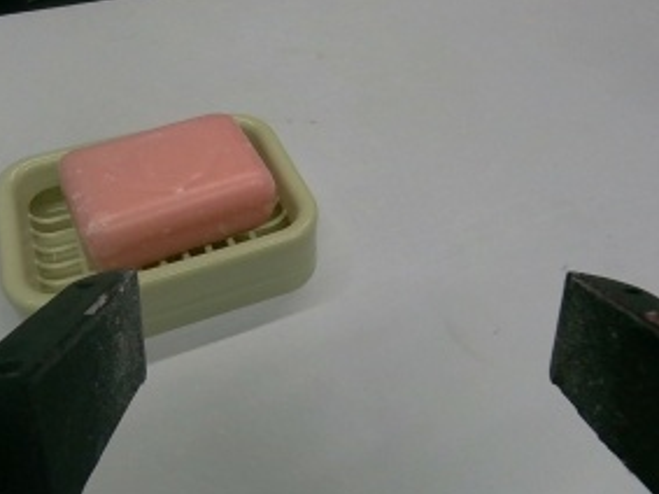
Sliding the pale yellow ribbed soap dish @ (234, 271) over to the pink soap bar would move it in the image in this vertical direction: up.
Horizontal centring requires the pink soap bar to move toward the right.
